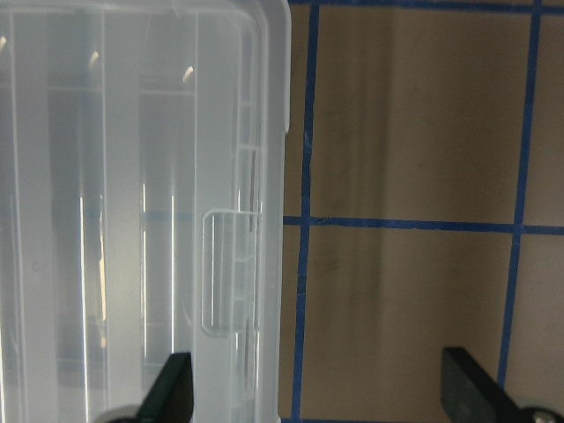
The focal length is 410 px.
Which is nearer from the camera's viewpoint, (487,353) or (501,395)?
(501,395)

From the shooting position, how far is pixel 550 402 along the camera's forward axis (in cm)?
46.8

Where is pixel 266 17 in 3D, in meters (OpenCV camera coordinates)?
(-0.010, -0.121, 0.252)

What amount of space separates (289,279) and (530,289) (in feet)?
0.88

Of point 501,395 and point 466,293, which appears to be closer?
point 501,395

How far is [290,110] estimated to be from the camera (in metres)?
0.43

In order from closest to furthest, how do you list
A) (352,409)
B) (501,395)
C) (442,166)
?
(501,395), (442,166), (352,409)

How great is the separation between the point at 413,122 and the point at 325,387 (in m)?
0.31

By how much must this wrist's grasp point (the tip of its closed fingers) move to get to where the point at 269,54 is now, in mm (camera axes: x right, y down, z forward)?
(-21, -158, 99)

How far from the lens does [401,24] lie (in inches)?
16.60

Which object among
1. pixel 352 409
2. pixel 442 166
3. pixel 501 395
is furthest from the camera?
pixel 352 409

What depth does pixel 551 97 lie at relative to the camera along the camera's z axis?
0.43m

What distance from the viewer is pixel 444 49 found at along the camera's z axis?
425 millimetres

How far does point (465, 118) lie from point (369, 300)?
0.22 meters

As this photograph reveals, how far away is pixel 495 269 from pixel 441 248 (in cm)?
6.5

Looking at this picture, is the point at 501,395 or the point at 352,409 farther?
the point at 352,409

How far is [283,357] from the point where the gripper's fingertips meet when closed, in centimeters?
31.9

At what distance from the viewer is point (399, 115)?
1.417ft

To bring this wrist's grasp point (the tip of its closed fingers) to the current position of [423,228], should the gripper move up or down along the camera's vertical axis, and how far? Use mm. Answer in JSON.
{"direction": "up", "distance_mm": 41}

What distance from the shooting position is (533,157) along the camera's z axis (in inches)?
17.18

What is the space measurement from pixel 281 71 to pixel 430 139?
23.4 centimetres

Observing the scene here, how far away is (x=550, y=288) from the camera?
452 millimetres

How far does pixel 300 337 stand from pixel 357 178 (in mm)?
189

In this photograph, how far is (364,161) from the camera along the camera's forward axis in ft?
1.44

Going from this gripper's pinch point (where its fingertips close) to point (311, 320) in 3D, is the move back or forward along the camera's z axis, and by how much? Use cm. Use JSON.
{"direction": "forward", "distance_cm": 29.7}

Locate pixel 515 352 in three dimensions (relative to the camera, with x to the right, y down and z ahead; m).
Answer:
(0.263, 0.158, 0.461)

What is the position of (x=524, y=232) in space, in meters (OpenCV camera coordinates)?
(0.264, 0.021, 0.446)
